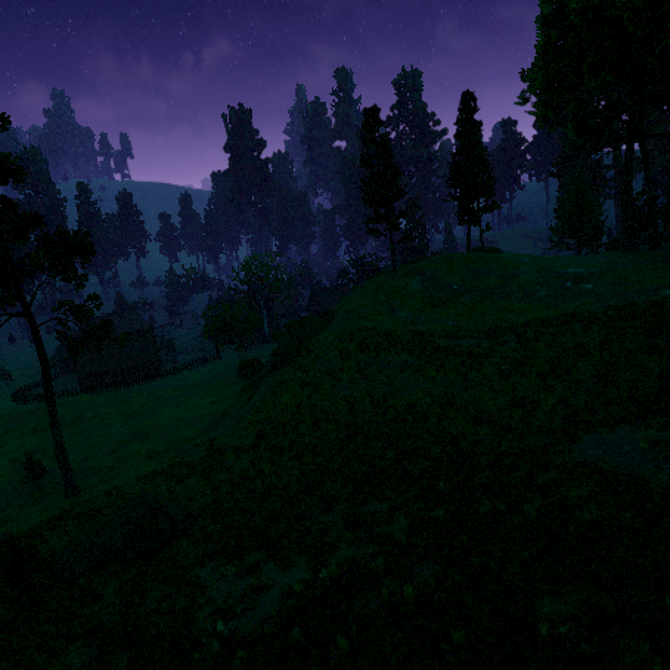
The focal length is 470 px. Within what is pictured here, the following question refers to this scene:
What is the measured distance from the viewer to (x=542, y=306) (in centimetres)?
3857

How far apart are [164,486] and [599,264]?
41809 mm

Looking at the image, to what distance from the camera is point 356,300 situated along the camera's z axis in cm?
4616

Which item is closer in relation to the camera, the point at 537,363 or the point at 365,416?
the point at 537,363

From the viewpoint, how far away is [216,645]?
36.9ft

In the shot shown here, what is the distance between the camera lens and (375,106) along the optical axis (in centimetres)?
4528

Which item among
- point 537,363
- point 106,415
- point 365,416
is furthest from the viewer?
point 106,415

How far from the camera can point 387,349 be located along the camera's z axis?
34898mm

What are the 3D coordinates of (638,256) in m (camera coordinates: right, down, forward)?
(29.10, -7.62, 45.08)

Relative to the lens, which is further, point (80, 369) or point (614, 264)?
point (80, 369)

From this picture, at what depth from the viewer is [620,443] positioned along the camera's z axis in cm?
1652

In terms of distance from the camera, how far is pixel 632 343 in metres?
24.3

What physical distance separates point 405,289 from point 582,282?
1534 centimetres

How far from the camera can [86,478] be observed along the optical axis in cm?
4033

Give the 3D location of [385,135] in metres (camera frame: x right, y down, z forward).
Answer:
(5.07, -19.81, 46.26)

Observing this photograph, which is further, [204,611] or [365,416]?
[365,416]

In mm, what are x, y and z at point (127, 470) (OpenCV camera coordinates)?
(-16812, 10920, 38618)

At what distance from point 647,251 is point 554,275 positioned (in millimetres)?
11378

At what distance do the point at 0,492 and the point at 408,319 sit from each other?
39.1 metres

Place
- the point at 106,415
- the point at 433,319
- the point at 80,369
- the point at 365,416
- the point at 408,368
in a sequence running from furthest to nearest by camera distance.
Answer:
the point at 80,369, the point at 106,415, the point at 433,319, the point at 408,368, the point at 365,416

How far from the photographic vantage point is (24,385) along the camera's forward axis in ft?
250

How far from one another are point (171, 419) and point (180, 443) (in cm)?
1098

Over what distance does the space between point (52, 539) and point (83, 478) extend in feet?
41.0
